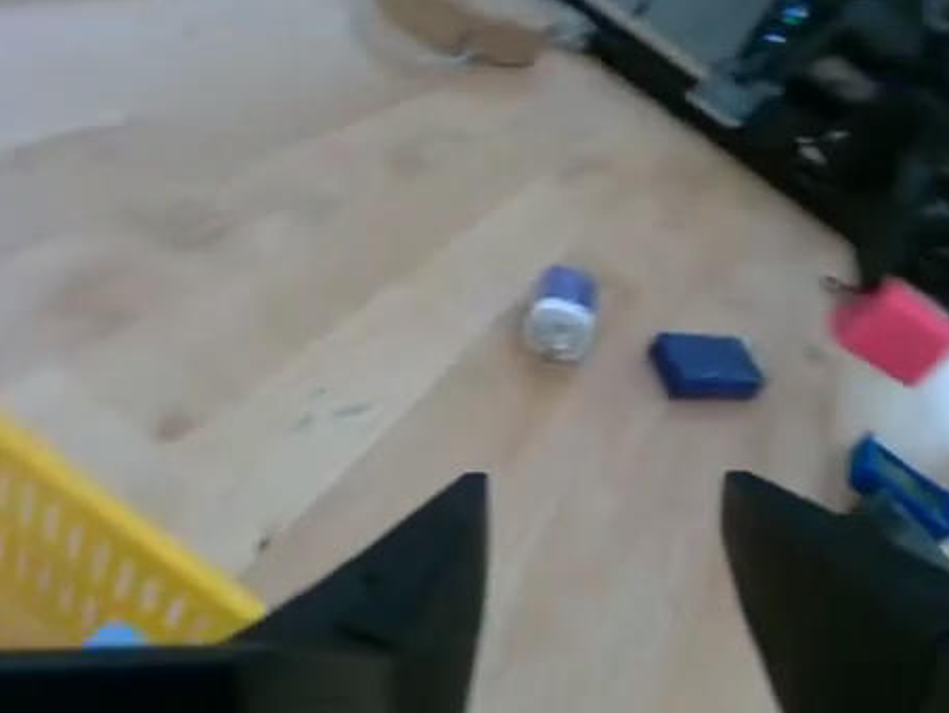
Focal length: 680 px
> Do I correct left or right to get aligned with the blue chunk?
right
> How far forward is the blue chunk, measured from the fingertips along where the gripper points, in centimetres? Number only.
24
